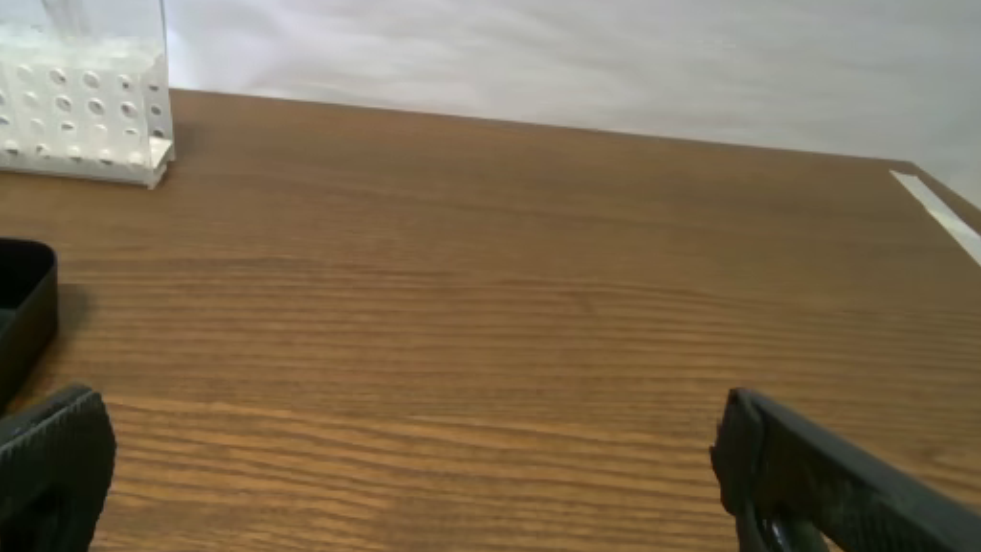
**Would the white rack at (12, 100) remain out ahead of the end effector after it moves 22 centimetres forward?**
yes

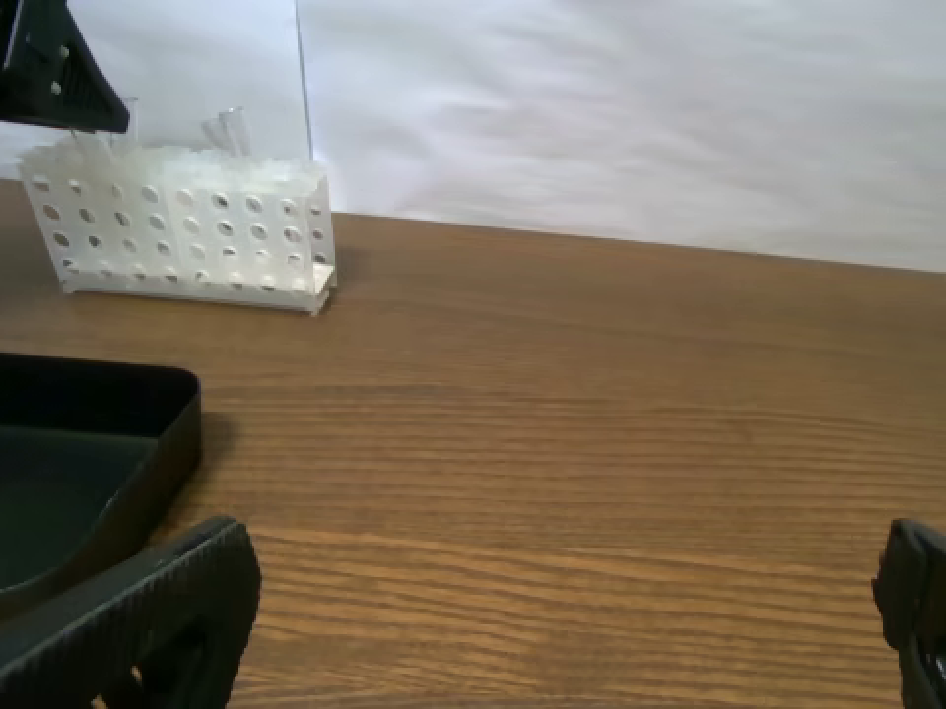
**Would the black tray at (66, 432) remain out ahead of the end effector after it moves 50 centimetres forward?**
no

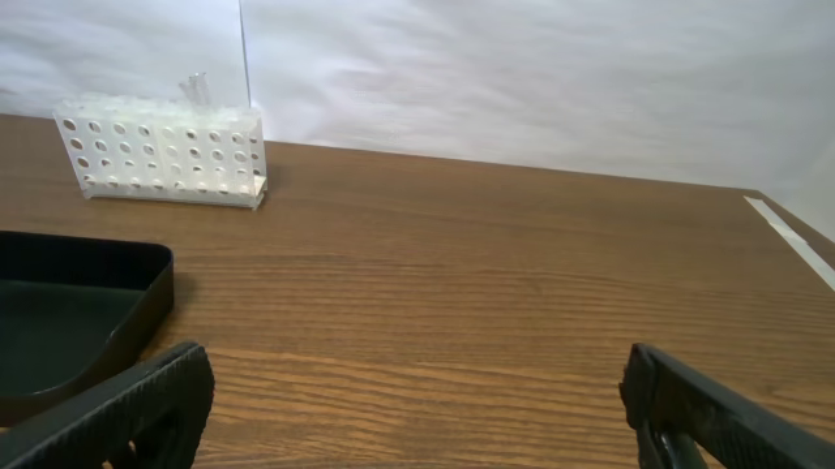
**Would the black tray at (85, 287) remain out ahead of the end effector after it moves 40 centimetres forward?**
no

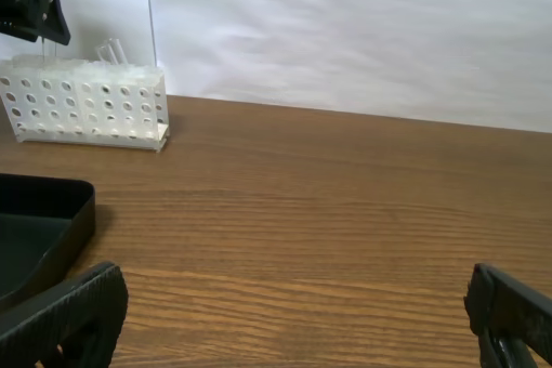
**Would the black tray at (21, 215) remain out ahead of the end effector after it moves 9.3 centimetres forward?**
yes

